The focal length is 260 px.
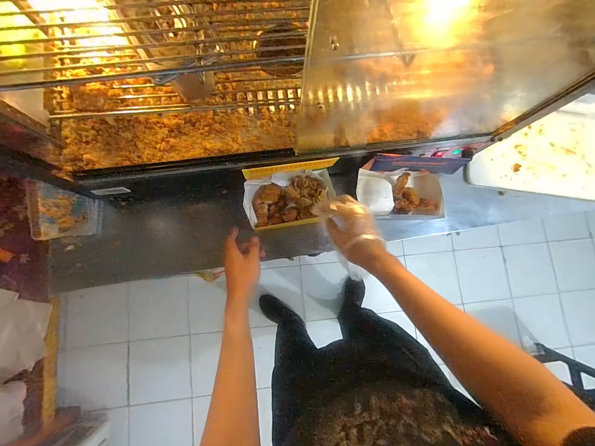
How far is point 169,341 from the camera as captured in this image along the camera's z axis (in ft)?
4.424

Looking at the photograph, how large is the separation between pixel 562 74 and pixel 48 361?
181.2 centimetres

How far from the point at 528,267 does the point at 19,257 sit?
8.330 ft

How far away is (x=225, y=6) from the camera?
1.727 ft

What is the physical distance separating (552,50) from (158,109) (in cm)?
68.0

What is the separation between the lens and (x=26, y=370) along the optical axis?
1048 mm

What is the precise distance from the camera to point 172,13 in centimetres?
37.8

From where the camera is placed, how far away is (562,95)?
411 millimetres

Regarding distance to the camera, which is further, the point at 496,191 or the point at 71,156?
the point at 496,191

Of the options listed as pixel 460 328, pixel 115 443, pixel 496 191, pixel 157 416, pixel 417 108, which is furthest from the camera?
pixel 157 416

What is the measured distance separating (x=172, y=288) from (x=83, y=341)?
1.554 feet

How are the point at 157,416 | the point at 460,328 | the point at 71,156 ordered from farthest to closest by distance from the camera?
1. the point at 157,416
2. the point at 71,156
3. the point at 460,328

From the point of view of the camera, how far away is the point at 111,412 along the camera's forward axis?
3.780 feet

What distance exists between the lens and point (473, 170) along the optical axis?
2.108ft

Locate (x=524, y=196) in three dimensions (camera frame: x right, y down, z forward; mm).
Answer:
(585, -68, 667)

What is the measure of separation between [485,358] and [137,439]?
160.8cm

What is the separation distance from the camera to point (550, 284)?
1.445 m

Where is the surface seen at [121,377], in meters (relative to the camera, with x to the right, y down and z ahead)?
(-0.850, 0.748, 1.254)

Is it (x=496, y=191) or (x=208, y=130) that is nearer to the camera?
(x=208, y=130)

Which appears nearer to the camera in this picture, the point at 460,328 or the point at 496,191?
the point at 460,328

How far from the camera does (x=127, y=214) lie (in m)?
0.632

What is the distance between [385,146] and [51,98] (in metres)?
0.601

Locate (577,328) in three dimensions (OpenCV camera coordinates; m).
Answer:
(1.506, 0.567, 1.394)
